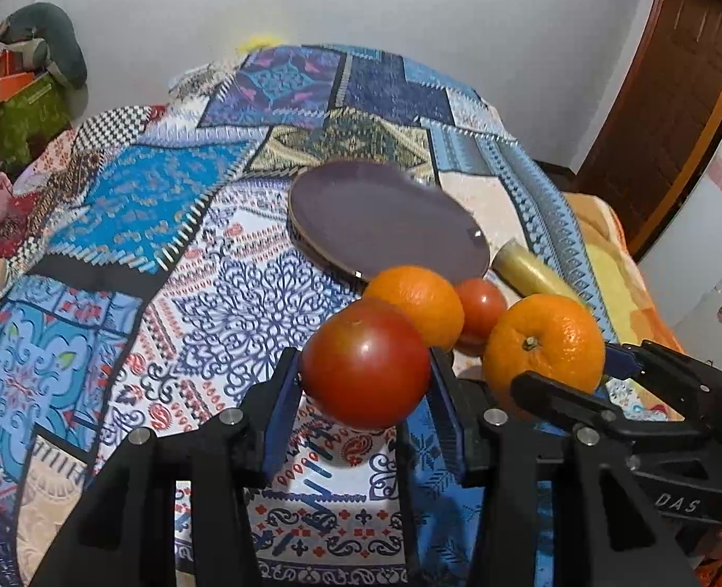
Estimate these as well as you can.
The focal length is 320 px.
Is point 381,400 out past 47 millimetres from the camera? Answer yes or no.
Yes

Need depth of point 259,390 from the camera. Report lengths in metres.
Roughly 0.093 metres.

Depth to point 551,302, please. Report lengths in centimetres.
It's roughly 14.1 centimetres from the lens.

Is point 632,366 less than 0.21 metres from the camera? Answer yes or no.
Yes

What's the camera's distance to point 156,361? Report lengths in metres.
Roughly 0.162 metres from the viewpoint.

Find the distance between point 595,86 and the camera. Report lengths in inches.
It's roughly 52.0 inches from the lens.

